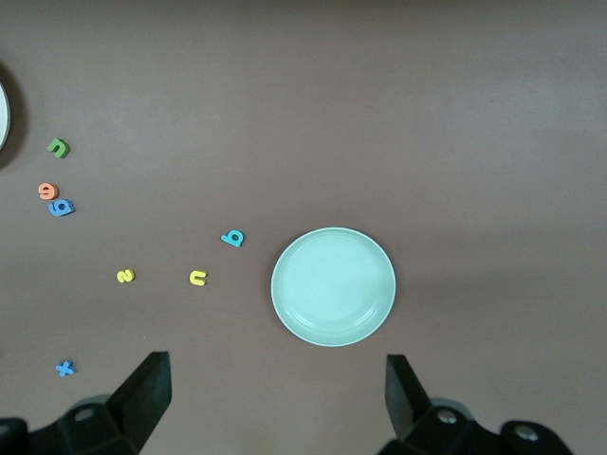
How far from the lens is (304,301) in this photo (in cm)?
60.8

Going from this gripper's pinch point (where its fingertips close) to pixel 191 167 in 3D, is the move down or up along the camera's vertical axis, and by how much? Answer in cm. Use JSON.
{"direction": "up", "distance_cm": 15.6}

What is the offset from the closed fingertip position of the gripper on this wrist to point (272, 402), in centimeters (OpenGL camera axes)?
(-4.7, -24.6, -47.9)

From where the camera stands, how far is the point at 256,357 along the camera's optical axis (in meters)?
0.629

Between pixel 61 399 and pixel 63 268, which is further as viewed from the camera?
pixel 61 399

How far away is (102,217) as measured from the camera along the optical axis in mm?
586

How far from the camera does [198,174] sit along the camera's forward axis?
1.889 feet

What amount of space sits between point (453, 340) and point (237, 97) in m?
0.535

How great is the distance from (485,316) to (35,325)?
0.762 metres

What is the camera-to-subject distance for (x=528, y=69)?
552 millimetres

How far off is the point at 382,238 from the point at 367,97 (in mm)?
222

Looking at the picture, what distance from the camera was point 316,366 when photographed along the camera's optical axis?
0.632 metres

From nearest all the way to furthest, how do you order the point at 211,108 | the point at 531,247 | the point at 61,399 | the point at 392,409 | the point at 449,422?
1. the point at 449,422
2. the point at 392,409
3. the point at 211,108
4. the point at 531,247
5. the point at 61,399

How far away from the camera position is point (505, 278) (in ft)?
1.989

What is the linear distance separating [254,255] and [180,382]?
0.868ft

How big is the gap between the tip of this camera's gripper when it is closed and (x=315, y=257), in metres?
0.433

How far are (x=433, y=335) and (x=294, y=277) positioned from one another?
0.259 metres

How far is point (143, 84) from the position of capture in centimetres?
55.2

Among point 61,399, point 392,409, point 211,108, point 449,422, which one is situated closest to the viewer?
point 449,422

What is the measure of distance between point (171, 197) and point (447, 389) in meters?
0.572

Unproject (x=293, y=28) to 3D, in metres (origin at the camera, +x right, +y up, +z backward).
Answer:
(-0.018, 0.297, -0.540)

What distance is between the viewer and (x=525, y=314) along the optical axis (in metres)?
0.617

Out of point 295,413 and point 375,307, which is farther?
point 295,413

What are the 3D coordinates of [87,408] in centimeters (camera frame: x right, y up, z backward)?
(-6.5, -5.3, -10.8)

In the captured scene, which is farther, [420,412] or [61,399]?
[61,399]

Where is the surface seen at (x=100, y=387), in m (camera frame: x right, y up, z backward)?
(-0.360, -0.277, -0.636)

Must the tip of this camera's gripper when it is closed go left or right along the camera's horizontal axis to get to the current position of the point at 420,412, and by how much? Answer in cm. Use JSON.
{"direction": "right", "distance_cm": 4.6}
